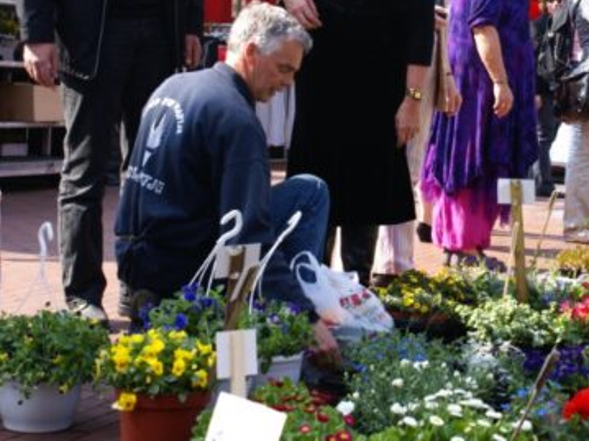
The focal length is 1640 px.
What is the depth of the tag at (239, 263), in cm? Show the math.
Edges: (213, 262), (259, 262)
True span ~ 10.2 cm
Apparent span = 259 - 213 = 46 px
Depth = focal length * true span / apparent span = 1640 * 10.2 / 46 = 363.7 cm
